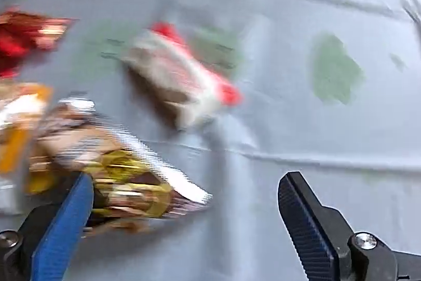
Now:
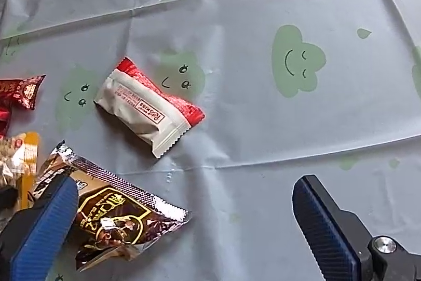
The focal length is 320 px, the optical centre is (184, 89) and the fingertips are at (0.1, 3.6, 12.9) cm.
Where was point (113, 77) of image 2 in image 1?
[150, 38]
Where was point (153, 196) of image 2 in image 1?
[173, 170]
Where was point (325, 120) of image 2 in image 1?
[353, 134]
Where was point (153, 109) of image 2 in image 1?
[189, 80]
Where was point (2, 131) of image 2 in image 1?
[12, 67]
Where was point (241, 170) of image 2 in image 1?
[268, 163]
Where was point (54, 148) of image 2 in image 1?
[69, 96]
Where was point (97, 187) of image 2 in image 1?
[112, 147]
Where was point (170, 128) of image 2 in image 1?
[202, 103]
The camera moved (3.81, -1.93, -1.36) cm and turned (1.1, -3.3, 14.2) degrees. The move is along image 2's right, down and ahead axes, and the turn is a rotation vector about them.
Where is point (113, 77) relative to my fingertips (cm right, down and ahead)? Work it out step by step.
Match in image 1: (150, 38)
Lens distortion: small
With the camera's turn undone = (150, 38) rotated by (-1.1, 3.3, -14.2) degrees = (158, 52)
Shift in x = 158 - 113 = 45 px
Pixels from centre = 158 - 184 = -26 px
Depth = (focal length · move right - pixels from centre · move ahead) / shift = (320 · 3.81 - (-26) · (-1.36)) / 45 = (1219.2 - 35.36) / 45 = 1183.84 / 45 = 26.3 cm
Right of the camera = (x - centre x) · depth / focal length = (113 - 184) · 26.3 / 320 = -5.8 cm
Down from the camera = (y - centre y) · depth / focal length = (77 - 89) · 26.3 / 320 = -1.0 cm
Offset = (right, down, depth) - fingertips = (-5.8, -1.0, 26.3) - (0.1, 3.6, 12.9) = (-5.9, -4.6, 13.4) cm
Between the fingers? no
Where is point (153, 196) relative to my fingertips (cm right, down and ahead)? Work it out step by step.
Match in image 1: (173, 170)
Lens distortion: small
With the camera's turn undone = (173, 170) rotated by (-1.1, 3.3, -14.2) degrees = (212, 175)
Shift in x = 212 - 153 = 59 px
Pixels from centre = 212 - 184 = 28 px
Depth = (focal length · move right - pixels from centre · move ahead) / shift = (320 · 3.81 - 28 · (-1.36)) / 59 = (1219.2 - (-38.08)) / 59 = 1257.28 / 59 = 21.3 cm
Right of the camera ≈ -2.2 cm
Down from the camera ≈ 7.4 cm
Offset = (right, down, depth) - fingertips = (-2.2, 7.4, 21.3) - (0.1, 3.6, 12.9) = (-2.3, 3.8, 8.4) cm
Between the fingers? no
